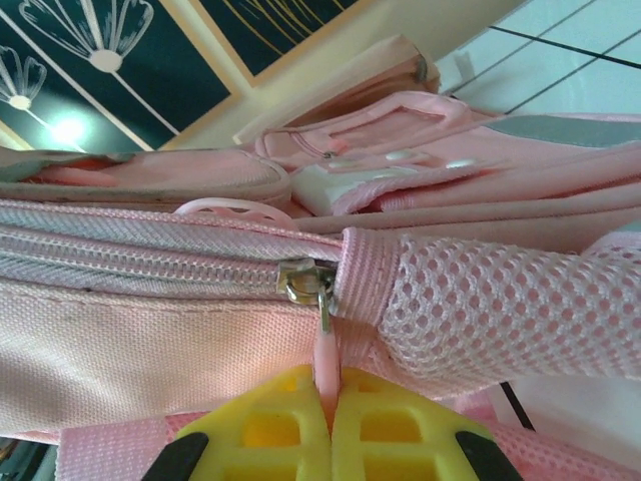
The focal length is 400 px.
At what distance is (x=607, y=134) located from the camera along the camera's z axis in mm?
211

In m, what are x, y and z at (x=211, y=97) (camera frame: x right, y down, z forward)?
(-0.162, -0.219, 0.588)

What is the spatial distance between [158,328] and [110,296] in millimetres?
13

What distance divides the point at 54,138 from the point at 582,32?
2.298 feet

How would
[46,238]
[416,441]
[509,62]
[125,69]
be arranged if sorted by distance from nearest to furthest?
[416,441], [46,238], [509,62], [125,69]

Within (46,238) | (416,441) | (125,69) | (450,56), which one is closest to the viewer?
(416,441)

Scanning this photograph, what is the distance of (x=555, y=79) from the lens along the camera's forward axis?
344 mm

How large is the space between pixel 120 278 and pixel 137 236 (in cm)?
1.1

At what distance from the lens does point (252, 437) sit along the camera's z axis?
70mm

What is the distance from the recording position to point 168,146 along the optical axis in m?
0.62

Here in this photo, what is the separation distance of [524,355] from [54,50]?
674 millimetres

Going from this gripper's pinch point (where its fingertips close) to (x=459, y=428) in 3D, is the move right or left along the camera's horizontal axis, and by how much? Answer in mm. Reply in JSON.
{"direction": "right", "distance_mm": 20}

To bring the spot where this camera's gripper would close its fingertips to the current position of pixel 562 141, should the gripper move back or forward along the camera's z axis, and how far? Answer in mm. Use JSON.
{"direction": "forward", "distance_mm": 130}

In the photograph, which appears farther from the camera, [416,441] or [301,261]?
[301,261]

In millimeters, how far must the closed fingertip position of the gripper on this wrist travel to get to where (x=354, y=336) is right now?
14

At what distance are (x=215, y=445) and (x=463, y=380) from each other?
7.0cm

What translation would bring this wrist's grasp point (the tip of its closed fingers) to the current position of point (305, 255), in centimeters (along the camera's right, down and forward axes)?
(-0.6, -3.2, 0.5)

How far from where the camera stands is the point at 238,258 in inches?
3.85

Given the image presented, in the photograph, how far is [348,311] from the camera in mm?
94

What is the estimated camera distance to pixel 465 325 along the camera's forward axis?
9.3cm

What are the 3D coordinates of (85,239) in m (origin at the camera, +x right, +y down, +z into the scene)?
(-0.056, -0.001, 0.093)

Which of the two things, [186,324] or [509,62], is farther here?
[509,62]

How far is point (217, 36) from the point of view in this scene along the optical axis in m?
0.54

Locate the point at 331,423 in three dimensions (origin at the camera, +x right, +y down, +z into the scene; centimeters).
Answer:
(0.2, 3.0, 6.7)

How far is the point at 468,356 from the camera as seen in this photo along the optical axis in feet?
0.32

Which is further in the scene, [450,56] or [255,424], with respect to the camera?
[450,56]

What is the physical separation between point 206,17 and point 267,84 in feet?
0.38
